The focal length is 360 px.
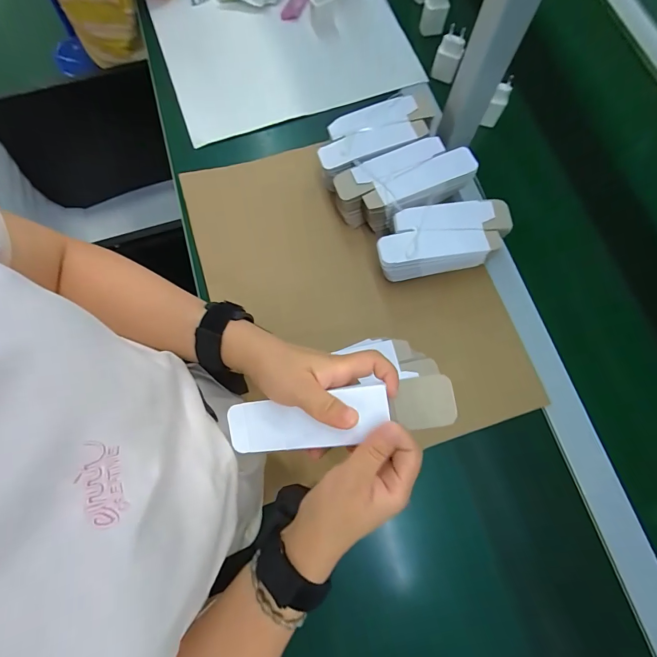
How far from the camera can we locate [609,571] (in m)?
0.437

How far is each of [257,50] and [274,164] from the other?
1.047 feet

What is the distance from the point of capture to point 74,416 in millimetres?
164

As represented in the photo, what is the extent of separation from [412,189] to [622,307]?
0.545 m

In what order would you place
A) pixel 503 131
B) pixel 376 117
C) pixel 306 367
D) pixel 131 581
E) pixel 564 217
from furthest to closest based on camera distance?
pixel 564 217 → pixel 503 131 → pixel 376 117 → pixel 306 367 → pixel 131 581

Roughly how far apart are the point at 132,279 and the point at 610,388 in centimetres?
85.3

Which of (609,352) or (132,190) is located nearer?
(609,352)

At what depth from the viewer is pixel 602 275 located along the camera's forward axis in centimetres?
70.5

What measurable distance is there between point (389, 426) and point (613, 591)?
428 millimetres

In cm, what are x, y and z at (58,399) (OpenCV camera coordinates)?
(-12.1, 3.2, 15.9)

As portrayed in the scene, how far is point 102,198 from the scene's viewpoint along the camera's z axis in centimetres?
98.9

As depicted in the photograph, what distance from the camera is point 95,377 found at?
0.176 metres

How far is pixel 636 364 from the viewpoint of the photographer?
697 mm

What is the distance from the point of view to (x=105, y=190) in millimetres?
970

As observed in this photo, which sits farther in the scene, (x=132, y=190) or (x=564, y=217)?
(x=132, y=190)

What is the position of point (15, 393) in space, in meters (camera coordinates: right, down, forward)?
(-0.128, 0.026, 0.146)

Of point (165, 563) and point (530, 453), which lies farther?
point (530, 453)

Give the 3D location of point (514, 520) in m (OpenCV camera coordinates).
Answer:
(0.261, 0.270, 0.502)

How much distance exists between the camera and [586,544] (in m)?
0.459

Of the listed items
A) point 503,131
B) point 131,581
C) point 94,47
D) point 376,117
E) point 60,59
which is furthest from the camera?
point 60,59

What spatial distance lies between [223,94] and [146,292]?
0.651m

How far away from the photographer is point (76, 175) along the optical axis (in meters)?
0.921

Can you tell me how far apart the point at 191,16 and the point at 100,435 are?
81.8 cm
